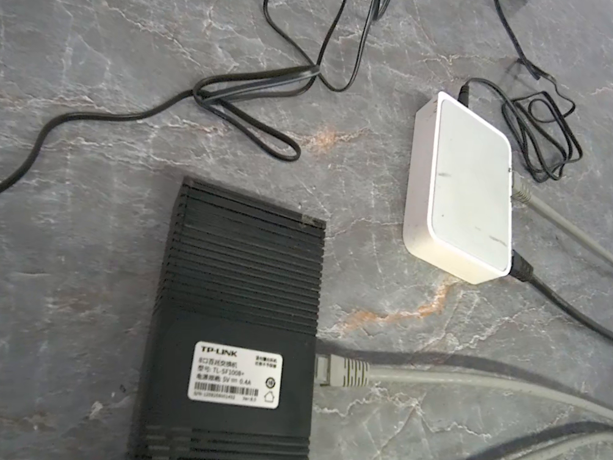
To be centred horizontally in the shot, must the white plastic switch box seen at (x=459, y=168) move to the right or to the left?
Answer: Left.
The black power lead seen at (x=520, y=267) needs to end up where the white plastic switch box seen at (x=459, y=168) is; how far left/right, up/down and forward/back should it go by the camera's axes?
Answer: 2 in to the left, 2 in up, 1 in back.
